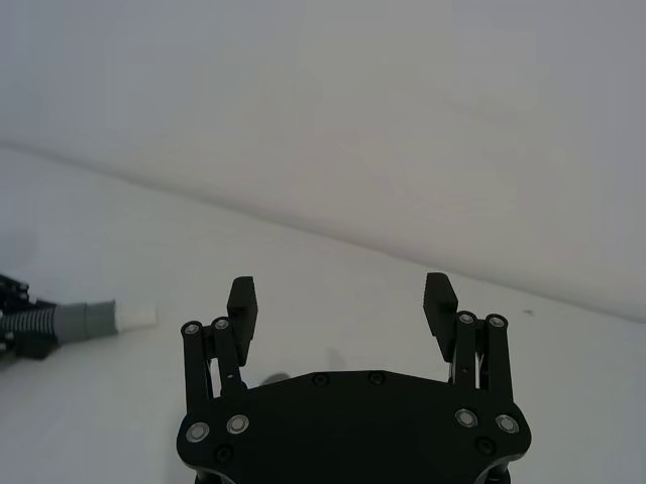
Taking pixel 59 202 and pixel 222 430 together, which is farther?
pixel 59 202

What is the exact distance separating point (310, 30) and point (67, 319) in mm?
287

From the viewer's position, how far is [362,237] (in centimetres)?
42.8

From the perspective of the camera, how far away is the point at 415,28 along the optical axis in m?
0.31

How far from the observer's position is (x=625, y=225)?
34.8 centimetres

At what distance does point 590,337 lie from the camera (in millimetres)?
354

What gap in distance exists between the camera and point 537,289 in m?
0.41

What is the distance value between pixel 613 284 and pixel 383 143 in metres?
0.26

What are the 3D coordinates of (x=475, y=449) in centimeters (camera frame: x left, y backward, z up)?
(-3.7, -9.6, -5.1)

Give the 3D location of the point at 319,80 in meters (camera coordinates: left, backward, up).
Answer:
(0.005, -0.347, 0.142)

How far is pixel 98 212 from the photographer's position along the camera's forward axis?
0.40 meters

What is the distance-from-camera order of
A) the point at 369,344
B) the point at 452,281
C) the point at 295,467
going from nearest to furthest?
the point at 295,467, the point at 369,344, the point at 452,281

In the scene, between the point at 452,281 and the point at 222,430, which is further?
the point at 452,281

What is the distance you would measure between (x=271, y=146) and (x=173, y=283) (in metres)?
0.16

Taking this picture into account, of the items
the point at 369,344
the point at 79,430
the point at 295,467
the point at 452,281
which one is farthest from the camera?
the point at 452,281

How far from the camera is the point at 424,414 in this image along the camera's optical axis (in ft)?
0.34

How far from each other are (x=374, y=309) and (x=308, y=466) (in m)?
0.26

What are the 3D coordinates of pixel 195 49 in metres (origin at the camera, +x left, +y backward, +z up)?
(0.119, -0.363, 0.177)

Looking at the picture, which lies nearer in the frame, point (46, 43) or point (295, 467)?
point (295, 467)

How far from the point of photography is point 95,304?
0.918 feet

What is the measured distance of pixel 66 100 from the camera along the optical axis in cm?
42.7

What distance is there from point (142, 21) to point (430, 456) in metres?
0.42

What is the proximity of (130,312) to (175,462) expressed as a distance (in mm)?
112
